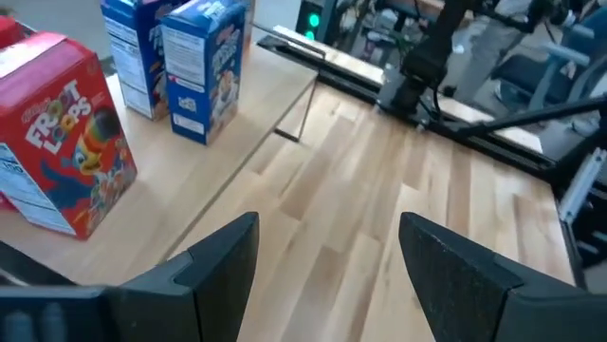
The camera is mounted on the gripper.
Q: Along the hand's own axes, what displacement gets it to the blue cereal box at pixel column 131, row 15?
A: left: 0.150 meters, up: 0.091 meters and forward: 0.174 meters
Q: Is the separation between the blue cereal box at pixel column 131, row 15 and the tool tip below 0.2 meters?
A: no
